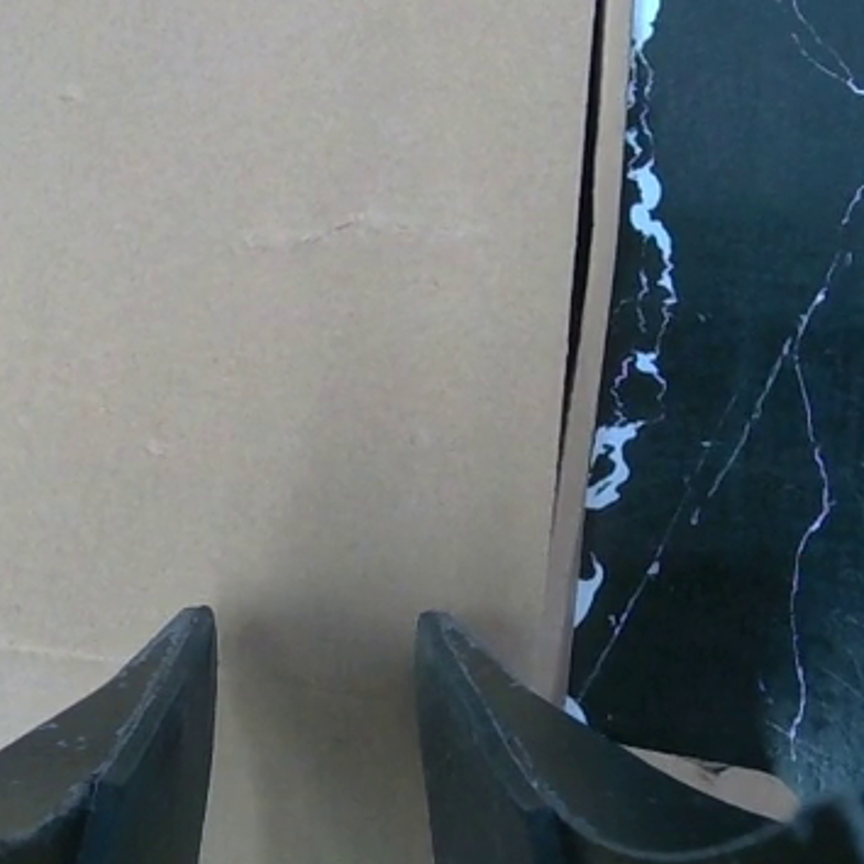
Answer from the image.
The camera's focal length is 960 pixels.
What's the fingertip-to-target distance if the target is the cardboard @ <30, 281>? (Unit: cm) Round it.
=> 11 centimeters
